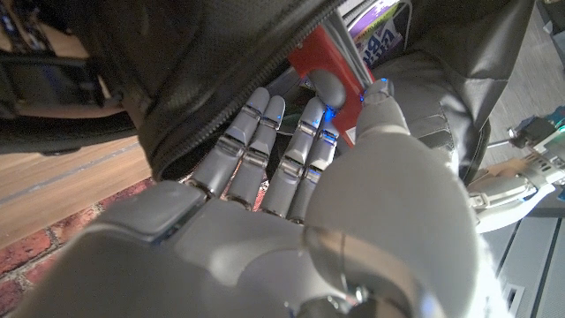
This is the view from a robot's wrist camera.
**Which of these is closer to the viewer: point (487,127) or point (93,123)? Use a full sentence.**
Of point (487,127) and point (93,123), the camera is closer to point (93,123).

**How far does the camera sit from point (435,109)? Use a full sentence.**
From the viewpoint of this photo, point (435,109) is 22 cm away.

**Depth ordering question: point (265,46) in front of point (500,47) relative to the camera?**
Yep

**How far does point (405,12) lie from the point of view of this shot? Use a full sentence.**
Point (405,12) has a depth from the camera of 27 cm.

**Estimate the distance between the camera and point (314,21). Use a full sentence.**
The scene depth at point (314,21) is 8 cm.

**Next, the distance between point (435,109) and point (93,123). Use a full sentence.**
Between point (435,109) and point (93,123), the distance is 36 cm.

